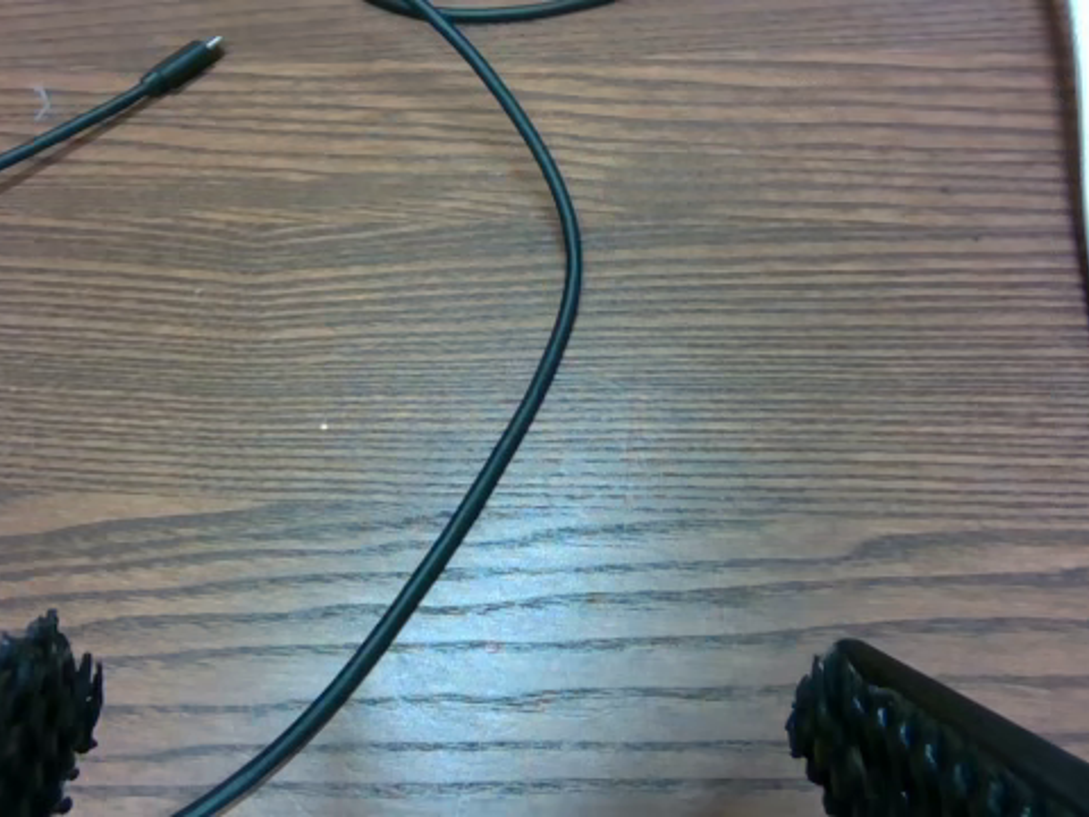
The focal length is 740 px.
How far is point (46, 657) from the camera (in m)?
0.08
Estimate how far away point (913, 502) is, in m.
0.18
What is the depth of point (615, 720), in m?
0.17
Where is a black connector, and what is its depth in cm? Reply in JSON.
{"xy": [180, 69], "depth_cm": 26.0}
